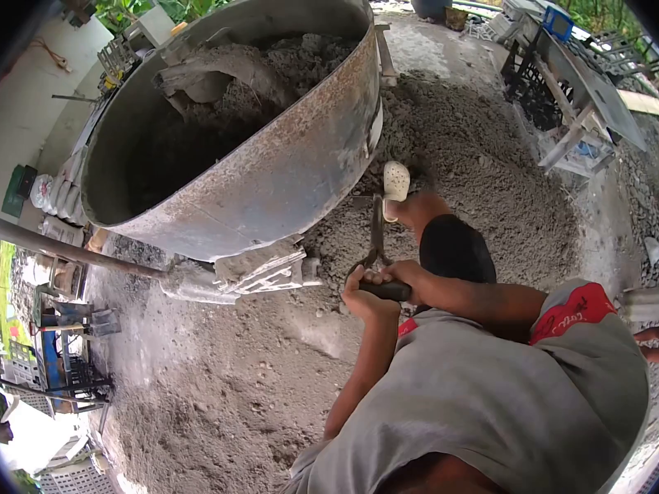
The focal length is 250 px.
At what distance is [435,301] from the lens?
0.387 metres

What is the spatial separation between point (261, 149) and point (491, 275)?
55.9cm

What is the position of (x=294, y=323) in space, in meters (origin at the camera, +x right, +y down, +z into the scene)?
(-0.197, 0.420, 1.341)

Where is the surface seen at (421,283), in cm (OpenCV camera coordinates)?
(15.6, 6.1, 40.7)

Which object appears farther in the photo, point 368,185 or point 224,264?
point 368,185

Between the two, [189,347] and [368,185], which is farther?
[189,347]

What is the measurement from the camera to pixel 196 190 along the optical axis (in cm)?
47.1

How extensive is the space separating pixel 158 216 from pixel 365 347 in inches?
20.95

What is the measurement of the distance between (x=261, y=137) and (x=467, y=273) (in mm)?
506

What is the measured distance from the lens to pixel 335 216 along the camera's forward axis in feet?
3.879

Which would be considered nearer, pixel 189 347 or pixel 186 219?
pixel 186 219

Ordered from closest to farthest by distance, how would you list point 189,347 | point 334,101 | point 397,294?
1. point 397,294
2. point 334,101
3. point 189,347

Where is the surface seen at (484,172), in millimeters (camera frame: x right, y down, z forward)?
(647, -326, 889)

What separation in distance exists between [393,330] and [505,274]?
0.959 metres

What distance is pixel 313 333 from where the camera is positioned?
4.263 ft

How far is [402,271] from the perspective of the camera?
43.4 centimetres

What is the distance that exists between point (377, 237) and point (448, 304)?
0.294 meters

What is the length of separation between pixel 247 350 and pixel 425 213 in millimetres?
1260

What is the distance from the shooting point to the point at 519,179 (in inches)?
35.75

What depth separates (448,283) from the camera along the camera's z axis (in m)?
0.375

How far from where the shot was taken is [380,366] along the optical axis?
0.377 meters

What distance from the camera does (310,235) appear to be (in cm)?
126.8

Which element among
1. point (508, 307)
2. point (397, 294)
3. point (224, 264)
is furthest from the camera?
point (224, 264)
